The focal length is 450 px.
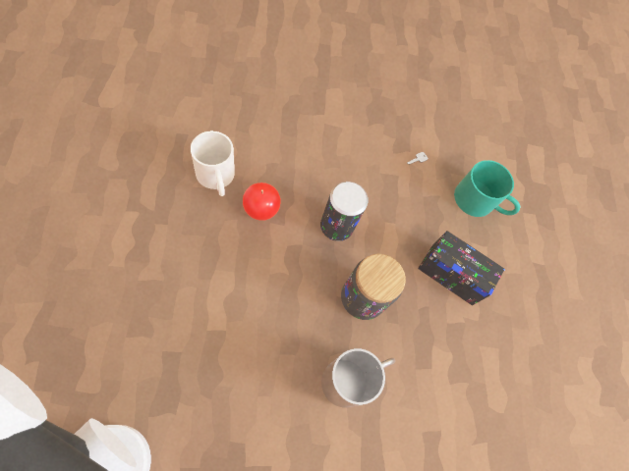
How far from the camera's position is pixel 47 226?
0.800 meters

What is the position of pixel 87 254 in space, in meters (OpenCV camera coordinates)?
(-0.397, 0.034, 0.790)

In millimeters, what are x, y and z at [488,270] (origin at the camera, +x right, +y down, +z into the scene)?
(309, 62, 798)

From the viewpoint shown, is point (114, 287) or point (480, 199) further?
point (480, 199)

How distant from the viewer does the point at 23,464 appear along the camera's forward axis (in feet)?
1.293

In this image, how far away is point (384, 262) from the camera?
721 mm

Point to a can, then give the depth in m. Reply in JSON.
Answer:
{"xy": [343, 210], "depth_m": 0.753}

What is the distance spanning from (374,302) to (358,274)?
0.052 meters

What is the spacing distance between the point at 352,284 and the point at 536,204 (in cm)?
49.2

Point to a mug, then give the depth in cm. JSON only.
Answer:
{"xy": [354, 378], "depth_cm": 76.4}

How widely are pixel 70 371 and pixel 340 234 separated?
19.64 inches

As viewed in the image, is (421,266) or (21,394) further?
(421,266)

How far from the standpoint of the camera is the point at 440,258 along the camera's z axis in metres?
0.795

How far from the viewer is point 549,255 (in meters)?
0.914

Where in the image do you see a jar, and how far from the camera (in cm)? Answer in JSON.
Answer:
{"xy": [372, 287], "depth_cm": 70.2}

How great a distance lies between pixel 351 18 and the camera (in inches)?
43.41

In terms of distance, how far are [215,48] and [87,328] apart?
2.128 ft

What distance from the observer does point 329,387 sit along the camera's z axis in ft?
2.259

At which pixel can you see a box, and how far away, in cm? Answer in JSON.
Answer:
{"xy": [461, 269], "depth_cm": 79.2}

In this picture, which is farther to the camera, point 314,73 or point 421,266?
point 314,73

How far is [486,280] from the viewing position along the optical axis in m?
0.790
